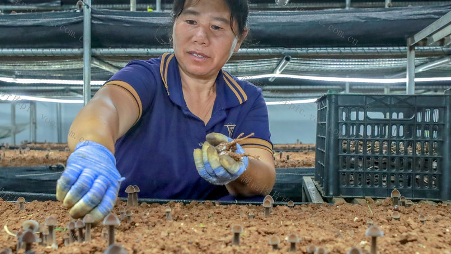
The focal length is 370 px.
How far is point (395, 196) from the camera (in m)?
1.78
